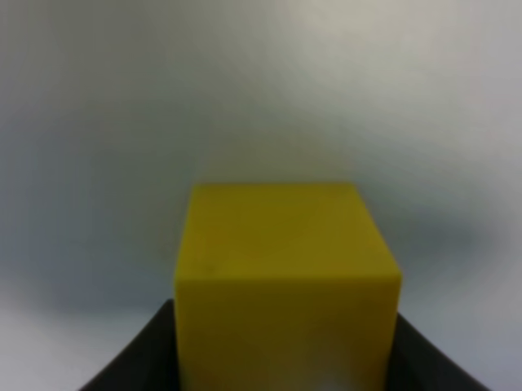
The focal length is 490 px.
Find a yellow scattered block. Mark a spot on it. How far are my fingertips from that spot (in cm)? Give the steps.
Where the fingertips would meet: at (279, 318), depth ~ 12.4 cm
Yellow scattered block: at (285, 278), depth ~ 8.8 cm
Forward = object depth - fingertip depth = 8.8 - 12.4 = -3.6 cm
Right of the fingertips ~ 0.0 cm
Down from the fingertips ~ -1.6 cm
Distance = sqrt(forward**2 + right**2 + down**2) = sqrt((-3.6)**2 + 0.0**2 + (-1.6)**2) = 3.9 cm
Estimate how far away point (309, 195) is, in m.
0.120
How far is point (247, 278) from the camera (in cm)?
8.8
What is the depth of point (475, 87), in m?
0.114
